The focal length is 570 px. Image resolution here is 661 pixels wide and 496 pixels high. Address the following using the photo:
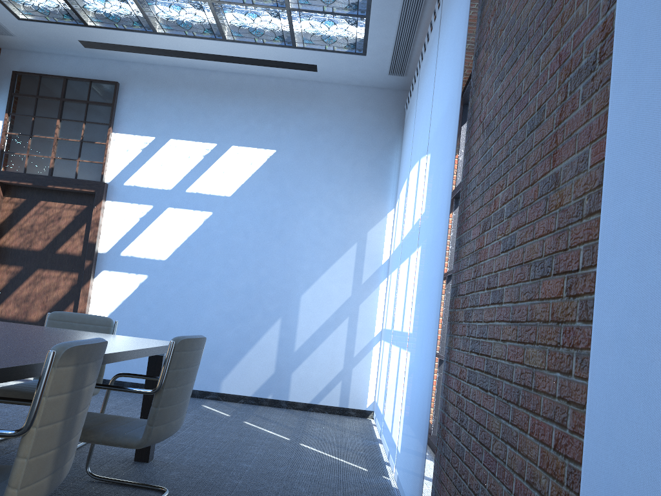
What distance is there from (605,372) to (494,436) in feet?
3.34

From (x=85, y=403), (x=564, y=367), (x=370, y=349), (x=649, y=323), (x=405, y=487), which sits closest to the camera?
(x=649, y=323)

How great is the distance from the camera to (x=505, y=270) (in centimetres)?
212

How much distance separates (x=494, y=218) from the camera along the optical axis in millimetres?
2360

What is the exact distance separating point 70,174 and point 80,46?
5.02 feet

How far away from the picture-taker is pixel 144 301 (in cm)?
688

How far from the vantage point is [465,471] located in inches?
93.7

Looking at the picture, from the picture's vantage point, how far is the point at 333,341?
6.80 m

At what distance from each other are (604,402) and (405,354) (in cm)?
318

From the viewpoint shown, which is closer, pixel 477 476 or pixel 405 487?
pixel 477 476

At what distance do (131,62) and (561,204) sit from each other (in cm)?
680

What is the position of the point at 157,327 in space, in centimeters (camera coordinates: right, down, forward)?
(-208, 67, 685)

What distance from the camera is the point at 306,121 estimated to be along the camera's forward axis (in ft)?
23.1

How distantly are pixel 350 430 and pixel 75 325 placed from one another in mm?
2873

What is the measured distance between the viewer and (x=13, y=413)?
488cm

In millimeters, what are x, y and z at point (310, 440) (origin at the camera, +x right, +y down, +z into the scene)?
(-177, 1526, 5138)

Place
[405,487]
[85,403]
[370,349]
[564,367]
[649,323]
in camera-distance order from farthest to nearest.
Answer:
[370,349] → [405,487] → [85,403] → [564,367] → [649,323]

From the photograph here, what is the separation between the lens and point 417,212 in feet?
14.8

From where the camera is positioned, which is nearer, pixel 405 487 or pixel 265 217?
pixel 405 487

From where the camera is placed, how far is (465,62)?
532cm

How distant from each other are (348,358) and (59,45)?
5.13 m

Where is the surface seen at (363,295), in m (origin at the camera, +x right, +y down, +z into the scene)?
(0.40, 0.29, 6.85)

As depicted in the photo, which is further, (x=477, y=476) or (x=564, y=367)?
(x=477, y=476)
